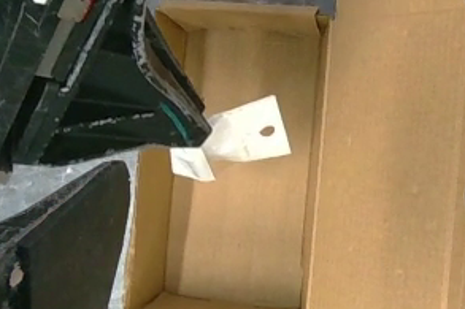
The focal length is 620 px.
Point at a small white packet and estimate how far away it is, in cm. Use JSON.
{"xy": [249, 133], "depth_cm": 29.0}
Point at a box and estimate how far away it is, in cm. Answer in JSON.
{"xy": [337, 244], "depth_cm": 31.5}
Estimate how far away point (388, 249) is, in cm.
28.7
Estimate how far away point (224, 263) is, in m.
0.385
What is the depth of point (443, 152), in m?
0.267
